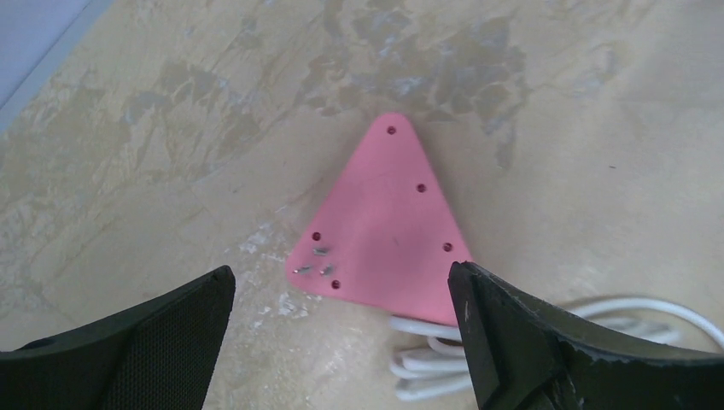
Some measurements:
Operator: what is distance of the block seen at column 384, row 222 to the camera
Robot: 242 mm
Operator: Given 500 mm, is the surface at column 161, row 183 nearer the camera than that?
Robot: Yes
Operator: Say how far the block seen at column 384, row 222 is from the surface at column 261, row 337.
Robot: 130 mm
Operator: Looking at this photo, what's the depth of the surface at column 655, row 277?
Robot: 256 mm
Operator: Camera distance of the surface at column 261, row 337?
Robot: 274 mm
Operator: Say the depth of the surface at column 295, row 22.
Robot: 290 mm
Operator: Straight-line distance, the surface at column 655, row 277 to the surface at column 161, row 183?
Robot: 374 mm
